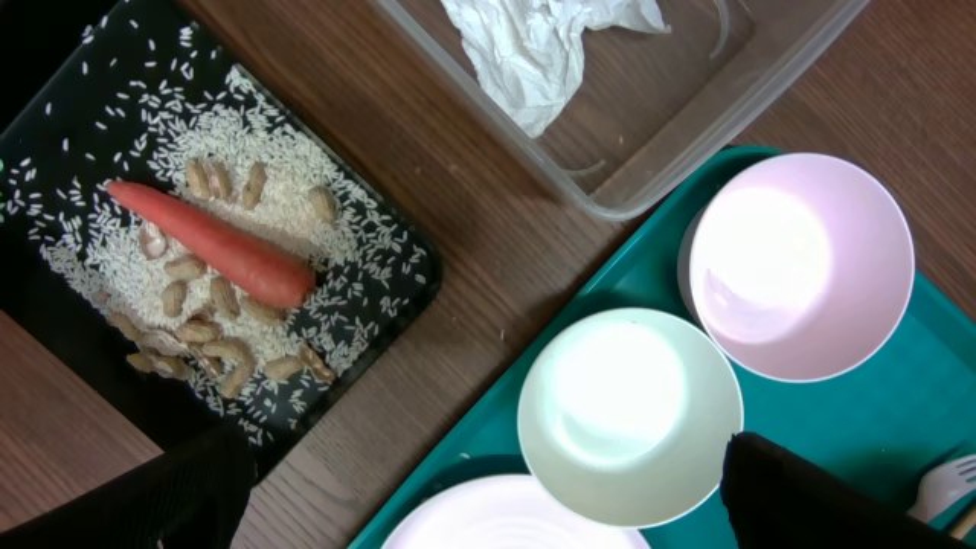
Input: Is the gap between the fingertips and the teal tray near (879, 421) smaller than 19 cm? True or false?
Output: false
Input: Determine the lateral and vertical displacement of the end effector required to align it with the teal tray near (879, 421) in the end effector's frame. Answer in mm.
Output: 245 mm right, 145 mm down
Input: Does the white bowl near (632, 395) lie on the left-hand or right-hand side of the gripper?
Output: right
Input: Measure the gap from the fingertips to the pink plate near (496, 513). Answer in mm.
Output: 239 mm
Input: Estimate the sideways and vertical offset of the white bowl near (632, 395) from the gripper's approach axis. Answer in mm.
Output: 85 mm right, 122 mm down
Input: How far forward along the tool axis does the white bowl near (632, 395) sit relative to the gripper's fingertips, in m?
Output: 0.16 m
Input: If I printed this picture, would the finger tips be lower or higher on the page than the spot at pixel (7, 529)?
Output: higher
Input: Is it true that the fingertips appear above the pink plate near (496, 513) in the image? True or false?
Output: true
